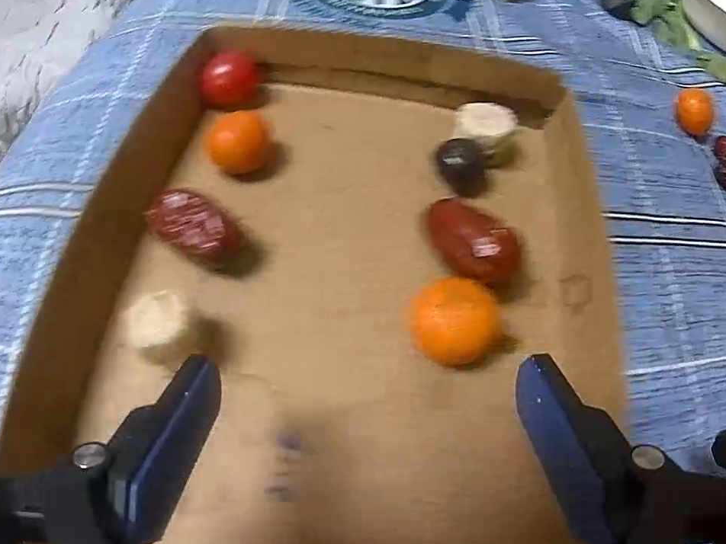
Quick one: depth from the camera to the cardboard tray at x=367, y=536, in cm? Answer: 13.6 cm
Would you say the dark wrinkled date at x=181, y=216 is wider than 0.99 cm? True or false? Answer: true
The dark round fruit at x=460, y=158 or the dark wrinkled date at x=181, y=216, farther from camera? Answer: the dark round fruit
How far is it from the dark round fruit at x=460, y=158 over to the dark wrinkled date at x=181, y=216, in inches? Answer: 4.8 in
